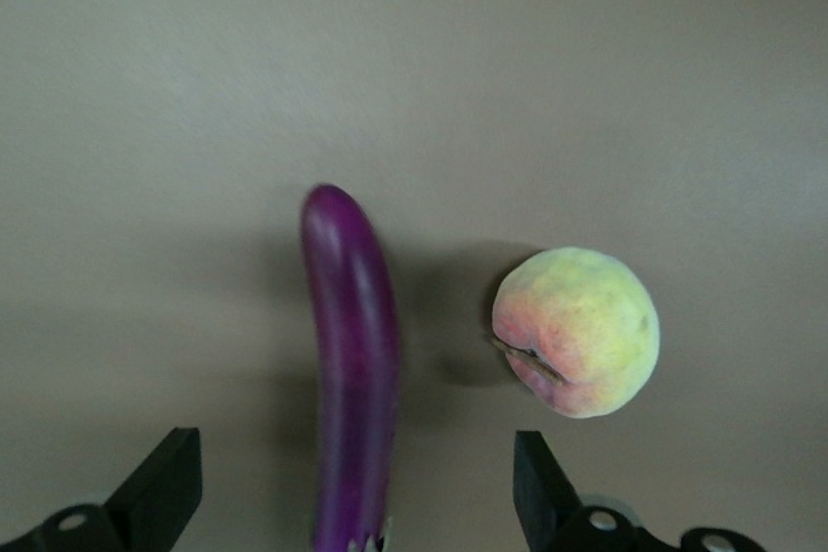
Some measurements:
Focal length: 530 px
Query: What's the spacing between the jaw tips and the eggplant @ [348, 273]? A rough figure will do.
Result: 100mm
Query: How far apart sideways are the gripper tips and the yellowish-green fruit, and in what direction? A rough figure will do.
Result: right: 91mm
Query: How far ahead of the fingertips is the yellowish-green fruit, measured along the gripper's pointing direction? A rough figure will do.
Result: 71mm
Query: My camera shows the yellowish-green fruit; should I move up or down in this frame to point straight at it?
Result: up
